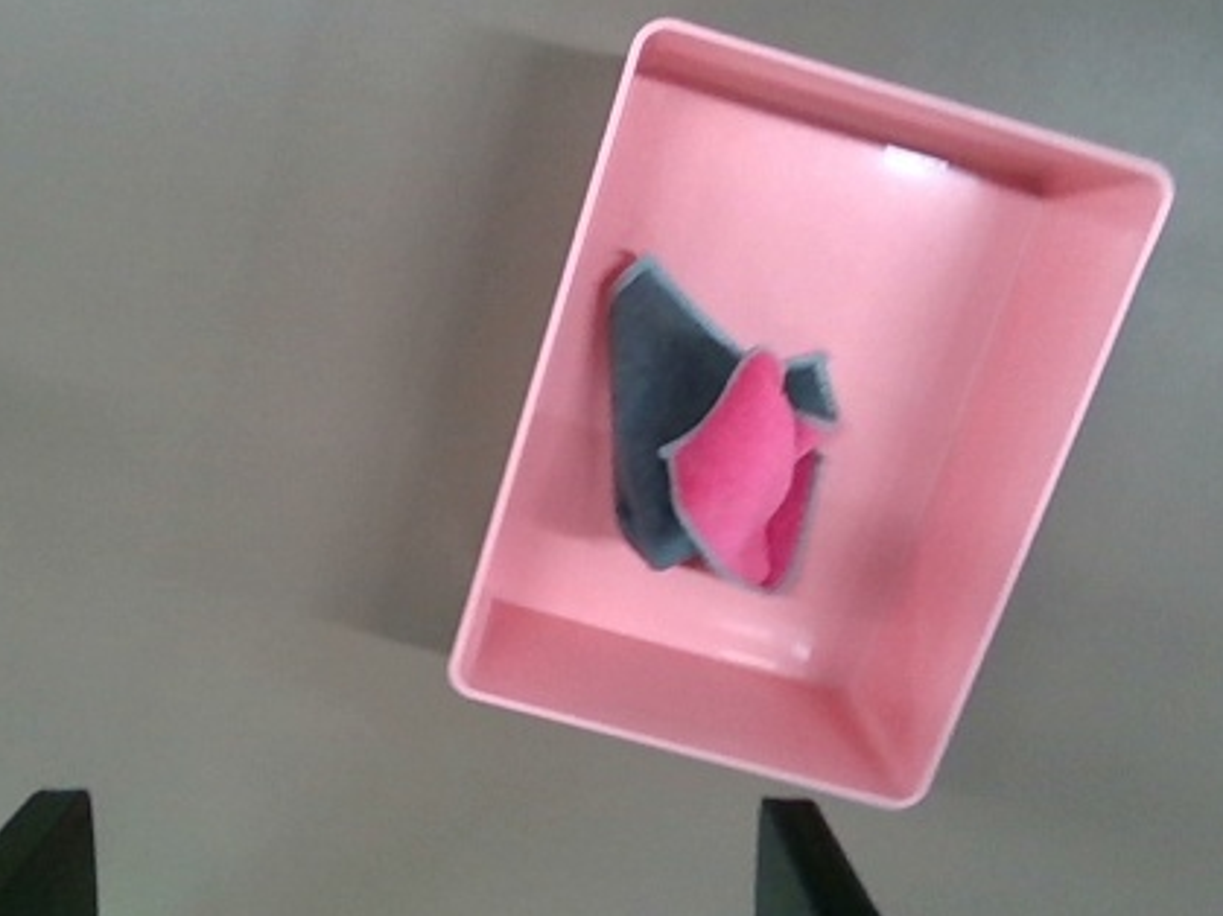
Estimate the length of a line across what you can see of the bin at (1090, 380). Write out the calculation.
True size ≈ 25.6 cm
Opposite edges: (542, 350), (1048, 501)
Size in pixels = √((1048 - 542)² + (501 - 350)²) = 528 px
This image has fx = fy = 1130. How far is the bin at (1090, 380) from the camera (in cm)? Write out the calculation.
Distance = focal length · true size / size in pixels = 1130 · 25.6 / 528 = 54.8 cm
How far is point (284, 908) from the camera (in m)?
0.689
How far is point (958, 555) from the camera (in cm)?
57.0
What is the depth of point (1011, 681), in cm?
64.0
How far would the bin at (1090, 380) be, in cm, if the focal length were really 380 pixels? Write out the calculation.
Distance = focal length · true size / size in pixels = 380 · 25.6 / 528 = 18.4 cm
